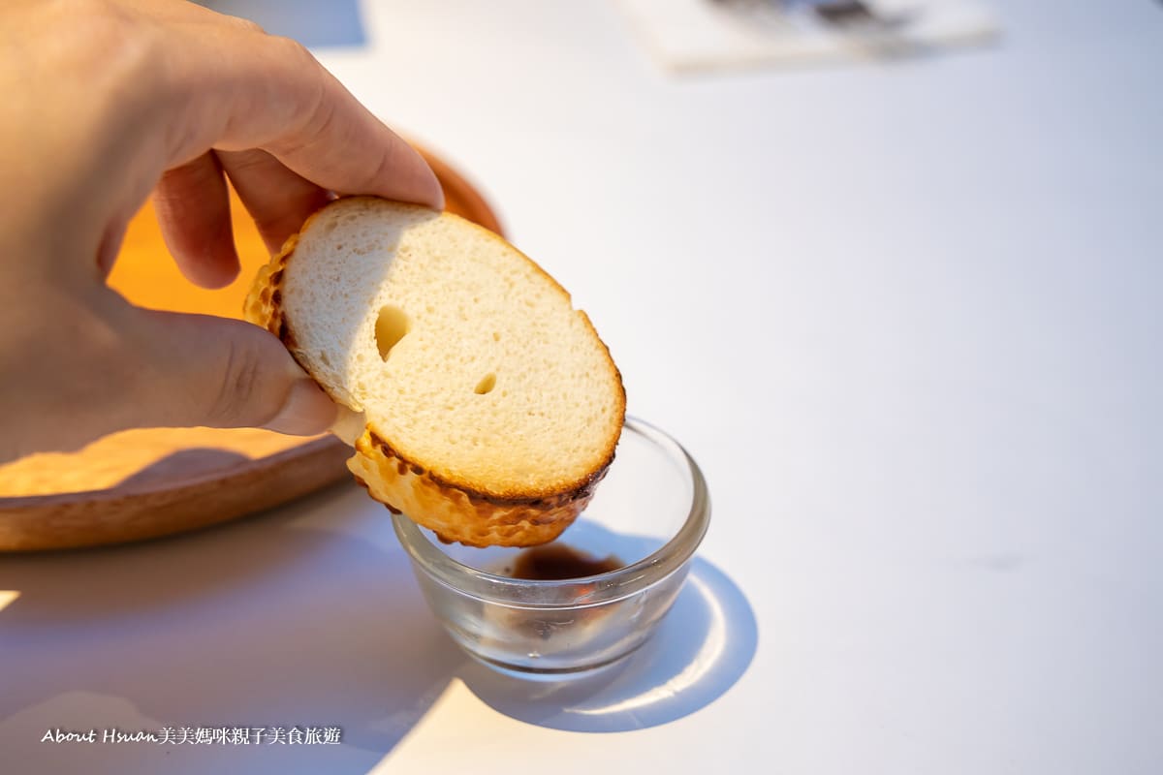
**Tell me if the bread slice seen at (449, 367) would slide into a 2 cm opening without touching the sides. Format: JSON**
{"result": false}

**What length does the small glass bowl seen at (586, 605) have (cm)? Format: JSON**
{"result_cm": 5.5}

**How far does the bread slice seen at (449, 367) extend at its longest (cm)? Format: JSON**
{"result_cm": 7.6}

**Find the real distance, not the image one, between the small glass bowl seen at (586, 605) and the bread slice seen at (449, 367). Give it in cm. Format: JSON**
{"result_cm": 5.3}

